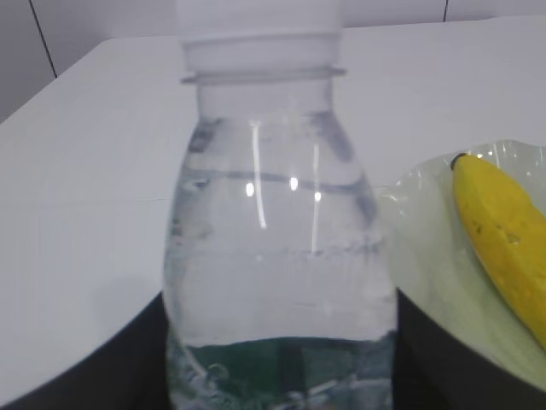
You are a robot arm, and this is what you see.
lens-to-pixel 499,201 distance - 9.3 inches
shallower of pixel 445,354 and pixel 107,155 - Pixel 445,354
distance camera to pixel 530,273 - 8.3 inches
